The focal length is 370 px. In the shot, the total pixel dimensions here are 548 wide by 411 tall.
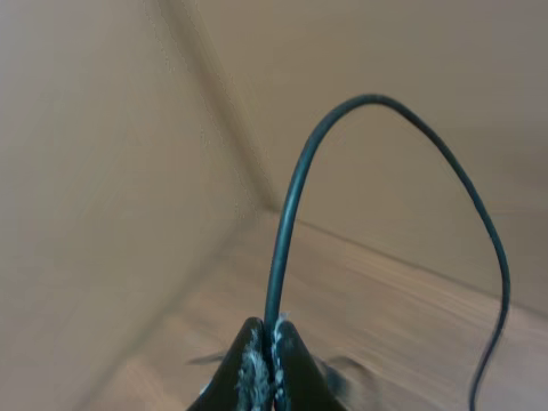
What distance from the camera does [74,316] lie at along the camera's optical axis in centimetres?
58.4

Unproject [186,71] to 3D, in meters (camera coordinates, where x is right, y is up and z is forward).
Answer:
(-0.141, 0.217, 0.600)

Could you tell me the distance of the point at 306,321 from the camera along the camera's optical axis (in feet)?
1.903

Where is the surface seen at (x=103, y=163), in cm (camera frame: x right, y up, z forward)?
(-25.3, 6.2, 54.9)

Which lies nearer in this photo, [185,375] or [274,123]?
[274,123]

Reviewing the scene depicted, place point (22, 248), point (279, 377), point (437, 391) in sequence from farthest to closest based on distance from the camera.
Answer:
point (22, 248) → point (437, 391) → point (279, 377)

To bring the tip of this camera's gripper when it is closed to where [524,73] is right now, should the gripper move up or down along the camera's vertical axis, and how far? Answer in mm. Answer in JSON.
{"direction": "up", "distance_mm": 133}

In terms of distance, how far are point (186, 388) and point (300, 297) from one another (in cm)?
22.7

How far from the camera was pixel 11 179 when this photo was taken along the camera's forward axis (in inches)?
18.65

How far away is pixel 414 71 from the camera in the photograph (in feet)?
1.095

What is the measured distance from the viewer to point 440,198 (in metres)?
0.431

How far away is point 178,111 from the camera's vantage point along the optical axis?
607mm

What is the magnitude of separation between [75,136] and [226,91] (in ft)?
0.735

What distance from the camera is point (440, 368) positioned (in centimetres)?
46.4

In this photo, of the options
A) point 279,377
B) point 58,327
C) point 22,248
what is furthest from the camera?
point 58,327

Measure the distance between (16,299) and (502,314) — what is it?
0.661 meters

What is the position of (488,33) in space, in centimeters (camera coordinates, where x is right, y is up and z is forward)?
(15.9, 12.7, 27.2)

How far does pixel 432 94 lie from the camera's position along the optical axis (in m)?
0.339

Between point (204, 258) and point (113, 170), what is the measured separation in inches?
10.28

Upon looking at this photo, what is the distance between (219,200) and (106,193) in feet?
0.720

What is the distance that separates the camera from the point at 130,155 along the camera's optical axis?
57.4cm

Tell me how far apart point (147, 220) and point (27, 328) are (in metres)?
0.231

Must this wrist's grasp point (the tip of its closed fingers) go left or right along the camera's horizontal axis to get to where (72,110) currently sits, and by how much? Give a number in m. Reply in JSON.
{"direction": "left", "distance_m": 0.272}

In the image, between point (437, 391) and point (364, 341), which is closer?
point (437, 391)

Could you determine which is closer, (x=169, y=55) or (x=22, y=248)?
(x=22, y=248)

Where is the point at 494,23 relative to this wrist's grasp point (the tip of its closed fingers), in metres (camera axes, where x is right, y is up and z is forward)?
(0.160, 0.165, 0.170)

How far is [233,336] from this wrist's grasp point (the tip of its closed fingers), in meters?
0.547
